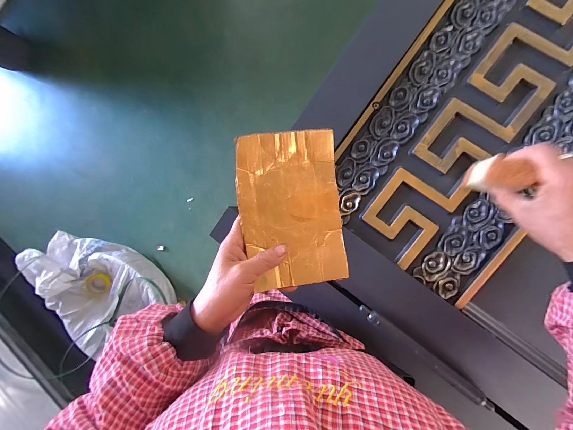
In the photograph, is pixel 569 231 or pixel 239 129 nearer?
pixel 569 231

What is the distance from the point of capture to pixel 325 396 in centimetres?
21.0

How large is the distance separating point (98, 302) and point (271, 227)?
4.343 feet

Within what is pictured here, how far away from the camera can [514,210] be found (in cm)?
28.1

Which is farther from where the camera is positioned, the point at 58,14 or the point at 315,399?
the point at 58,14

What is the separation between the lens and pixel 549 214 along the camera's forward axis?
25.3 centimetres

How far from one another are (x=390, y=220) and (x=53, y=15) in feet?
5.88

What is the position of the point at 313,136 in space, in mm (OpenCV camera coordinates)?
(29, -86, 287)

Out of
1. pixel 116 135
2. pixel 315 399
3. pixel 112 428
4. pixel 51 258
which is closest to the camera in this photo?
pixel 315 399

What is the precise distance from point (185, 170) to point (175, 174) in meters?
0.06

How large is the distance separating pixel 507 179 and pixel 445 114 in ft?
0.43

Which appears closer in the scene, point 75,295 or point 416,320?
point 416,320

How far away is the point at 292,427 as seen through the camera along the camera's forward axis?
16.7 cm

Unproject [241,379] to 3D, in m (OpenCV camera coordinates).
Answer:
(-0.037, 0.135, 0.215)

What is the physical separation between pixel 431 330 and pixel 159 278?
118.7 cm

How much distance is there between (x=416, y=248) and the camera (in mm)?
368

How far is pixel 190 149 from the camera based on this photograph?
4.344 feet

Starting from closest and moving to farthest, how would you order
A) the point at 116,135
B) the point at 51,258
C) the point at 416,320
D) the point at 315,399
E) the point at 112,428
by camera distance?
1. the point at 315,399
2. the point at 112,428
3. the point at 416,320
4. the point at 51,258
5. the point at 116,135

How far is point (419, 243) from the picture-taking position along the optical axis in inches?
14.44

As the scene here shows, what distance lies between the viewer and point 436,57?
359mm

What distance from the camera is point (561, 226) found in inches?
9.69

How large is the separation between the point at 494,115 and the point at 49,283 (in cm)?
158.7

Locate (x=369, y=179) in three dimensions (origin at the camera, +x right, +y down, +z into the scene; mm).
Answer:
(121, -52, 381)
